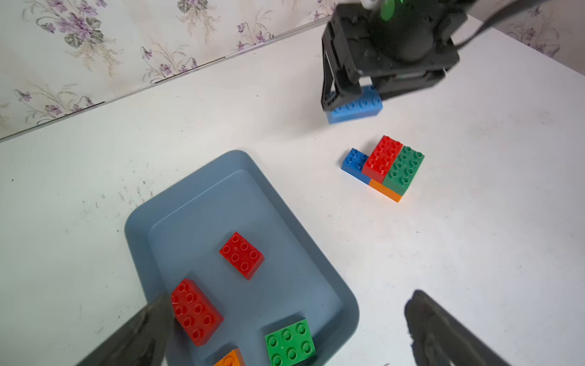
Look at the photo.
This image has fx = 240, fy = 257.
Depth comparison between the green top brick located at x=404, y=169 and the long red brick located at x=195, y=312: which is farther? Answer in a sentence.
It would be the green top brick.

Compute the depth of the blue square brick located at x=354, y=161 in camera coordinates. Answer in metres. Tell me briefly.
Roughly 0.365 m.

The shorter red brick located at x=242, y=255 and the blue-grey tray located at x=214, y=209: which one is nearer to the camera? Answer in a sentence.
The shorter red brick is in front.

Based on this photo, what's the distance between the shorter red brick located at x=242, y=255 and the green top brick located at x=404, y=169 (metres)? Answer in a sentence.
They're about 0.242 m apart.

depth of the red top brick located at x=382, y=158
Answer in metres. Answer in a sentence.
The camera is 0.340 m from the red top brick located at x=382, y=158.

